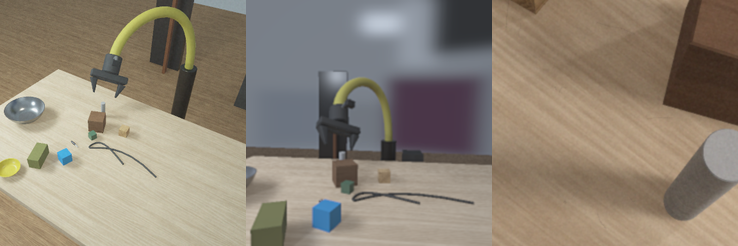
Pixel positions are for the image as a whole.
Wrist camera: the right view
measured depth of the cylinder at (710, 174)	5.8 in.
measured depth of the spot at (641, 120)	8.9 in.
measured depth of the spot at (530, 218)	8.1 in.
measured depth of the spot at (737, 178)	5.8 in.
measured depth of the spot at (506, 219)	8.1 in.
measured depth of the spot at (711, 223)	8.3 in.
